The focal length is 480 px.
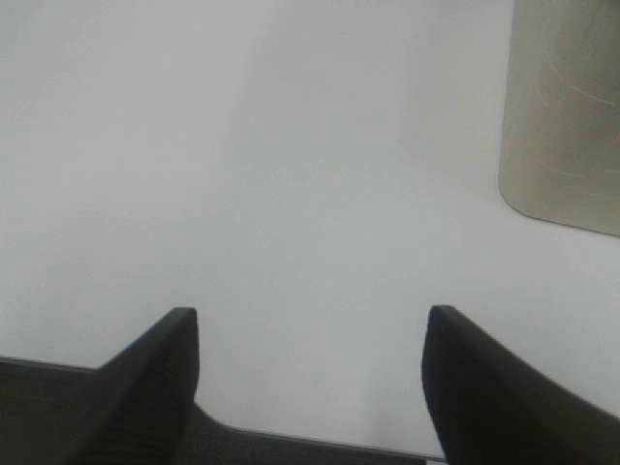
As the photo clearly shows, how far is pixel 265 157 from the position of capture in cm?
41.9

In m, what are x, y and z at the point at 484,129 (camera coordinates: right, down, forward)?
(0.158, -0.078, 0.440)

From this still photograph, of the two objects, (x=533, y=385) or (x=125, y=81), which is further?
(x=125, y=81)

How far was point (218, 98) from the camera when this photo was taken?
457 millimetres

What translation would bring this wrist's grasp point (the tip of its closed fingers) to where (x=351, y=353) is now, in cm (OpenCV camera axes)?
(2.7, 6.1, 20.7)

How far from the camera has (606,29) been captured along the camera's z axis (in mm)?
245

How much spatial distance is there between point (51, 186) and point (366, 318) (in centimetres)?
27.4

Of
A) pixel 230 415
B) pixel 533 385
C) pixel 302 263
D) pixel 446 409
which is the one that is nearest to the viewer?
pixel 533 385

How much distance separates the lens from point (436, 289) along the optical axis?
1.163ft

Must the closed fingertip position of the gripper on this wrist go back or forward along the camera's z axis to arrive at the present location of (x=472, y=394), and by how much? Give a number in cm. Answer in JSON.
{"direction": "back", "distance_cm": 2.8}

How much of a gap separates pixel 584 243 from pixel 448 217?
0.104 meters

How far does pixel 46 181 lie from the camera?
401 mm

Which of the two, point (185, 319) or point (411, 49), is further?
point (411, 49)

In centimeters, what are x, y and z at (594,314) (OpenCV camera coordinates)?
(20.0, 6.9, 34.5)

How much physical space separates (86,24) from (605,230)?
0.523 metres

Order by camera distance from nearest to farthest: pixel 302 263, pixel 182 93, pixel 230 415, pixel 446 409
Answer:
pixel 446 409 → pixel 230 415 → pixel 302 263 → pixel 182 93

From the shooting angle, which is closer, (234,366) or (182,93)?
(234,366)

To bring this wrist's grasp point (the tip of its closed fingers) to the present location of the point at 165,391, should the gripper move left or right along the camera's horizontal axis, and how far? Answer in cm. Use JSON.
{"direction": "left", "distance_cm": 2.8}

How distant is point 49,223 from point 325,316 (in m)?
0.226

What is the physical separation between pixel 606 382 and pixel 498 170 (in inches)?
7.10

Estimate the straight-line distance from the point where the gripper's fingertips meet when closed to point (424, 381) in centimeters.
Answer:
2.9

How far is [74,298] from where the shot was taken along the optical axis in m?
0.346

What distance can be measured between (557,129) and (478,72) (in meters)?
0.195

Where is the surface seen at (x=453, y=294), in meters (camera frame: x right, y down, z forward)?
(0.104, 0.057, 0.352)

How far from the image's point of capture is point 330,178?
0.408 metres

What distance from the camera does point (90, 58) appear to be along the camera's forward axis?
483 millimetres

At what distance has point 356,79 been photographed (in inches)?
18.65
